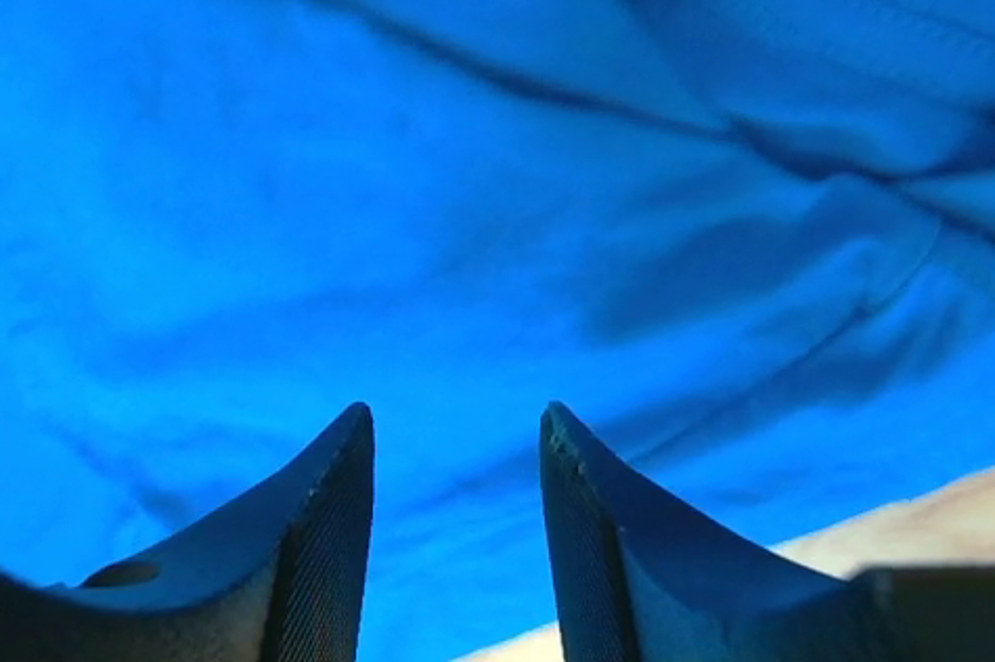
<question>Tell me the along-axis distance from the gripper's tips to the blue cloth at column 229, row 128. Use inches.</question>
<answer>2.4</answer>
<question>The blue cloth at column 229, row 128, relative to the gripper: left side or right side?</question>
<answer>left</answer>
